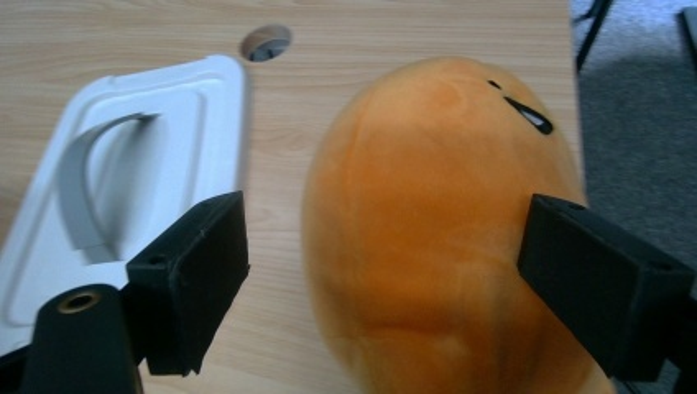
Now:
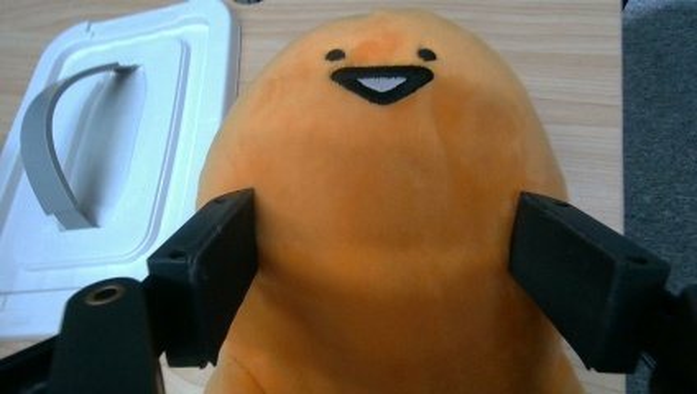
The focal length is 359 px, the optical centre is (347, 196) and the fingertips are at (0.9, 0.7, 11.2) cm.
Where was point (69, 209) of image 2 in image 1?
[97, 243]
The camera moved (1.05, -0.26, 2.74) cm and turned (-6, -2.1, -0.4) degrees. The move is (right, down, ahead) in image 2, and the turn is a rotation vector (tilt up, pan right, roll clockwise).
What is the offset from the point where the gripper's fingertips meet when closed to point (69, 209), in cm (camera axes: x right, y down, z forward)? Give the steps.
Match in image 1: (97, 243)
Lens distortion: small
With the camera's turn undone = (97, 243) rotated by (6, 2.1, 0.4) degrees = (118, 203)
Parallax in x = 118 - 69 = 49 px
Pixels from centre = 118 - 347 = -229 px
Depth = (focal length × move right - pixels from centre × move ahead) / parallax = (359 × 1.05 - (-229) × 2.74) / 49 = (376.95 - (-627.46)) / 49 = 1004.41 / 49 = 20.5 cm
Right of the camera ≈ -16.1 cm
Down from the camera ≈ 0.7 cm
From the fingertips = (right, down, depth) - fingertips = (-16.1, 0.7, 20.5) - (0.9, 0.7, 11.2) = (-17.0, 0.0, 9.3) cm
If I closed now, would that point be between the fingertips? no
